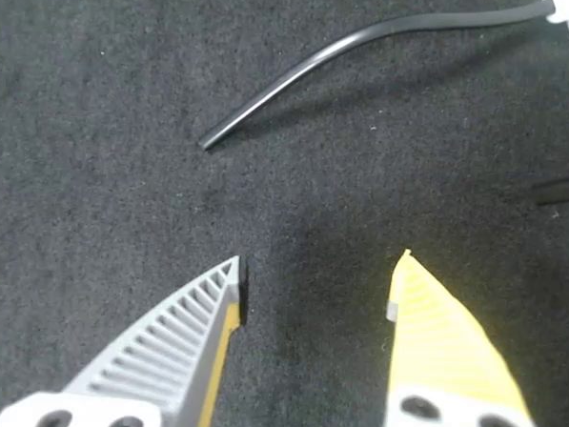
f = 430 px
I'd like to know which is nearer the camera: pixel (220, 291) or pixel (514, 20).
pixel (220, 291)

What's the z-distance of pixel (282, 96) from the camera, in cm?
15.4

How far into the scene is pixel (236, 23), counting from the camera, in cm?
15.6

